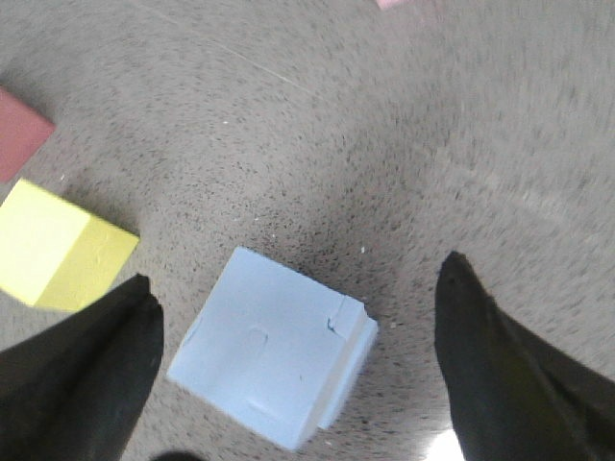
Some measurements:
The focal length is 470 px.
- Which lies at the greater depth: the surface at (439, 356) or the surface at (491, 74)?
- Farther: the surface at (491, 74)
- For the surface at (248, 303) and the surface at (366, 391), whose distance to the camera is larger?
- The surface at (366, 391) is more distant.
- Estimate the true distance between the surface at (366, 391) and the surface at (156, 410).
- Estimated: 13.2cm.
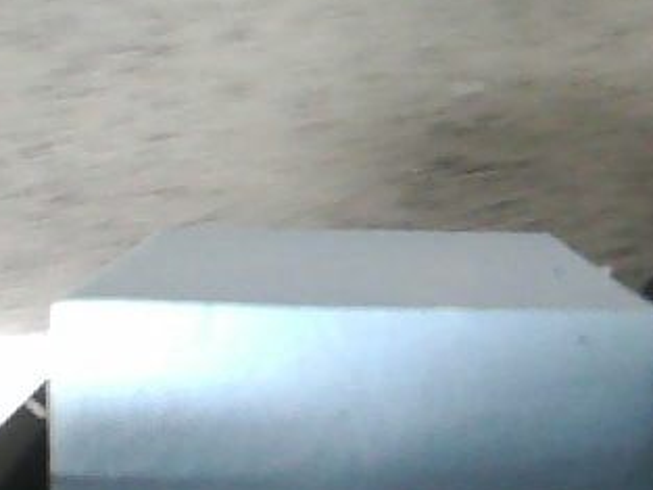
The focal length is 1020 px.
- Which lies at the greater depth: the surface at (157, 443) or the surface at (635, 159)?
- Farther: the surface at (635, 159)
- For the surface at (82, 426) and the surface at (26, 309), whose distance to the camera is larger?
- The surface at (26, 309) is more distant.
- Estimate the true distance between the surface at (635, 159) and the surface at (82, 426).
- Estimated: 15.7cm.
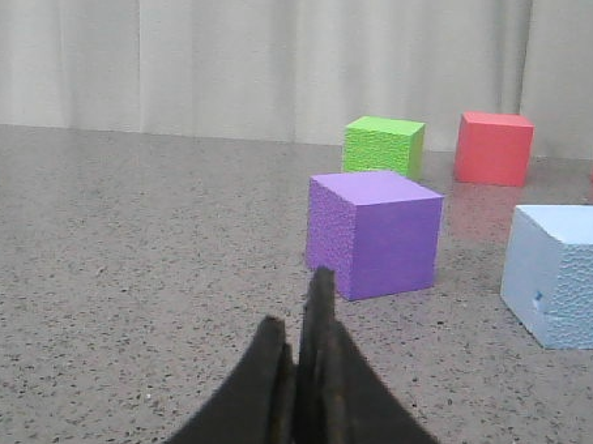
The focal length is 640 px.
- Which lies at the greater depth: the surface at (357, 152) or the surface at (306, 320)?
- Farther: the surface at (357, 152)
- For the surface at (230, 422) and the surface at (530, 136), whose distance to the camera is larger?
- The surface at (530, 136) is more distant.
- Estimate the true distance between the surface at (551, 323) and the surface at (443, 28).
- Estimated: 46.9cm.
